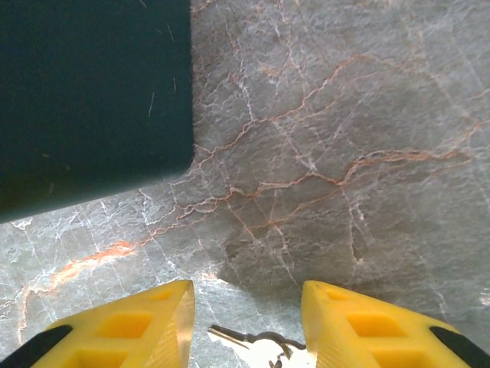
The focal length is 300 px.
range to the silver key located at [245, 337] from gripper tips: 0.02 m
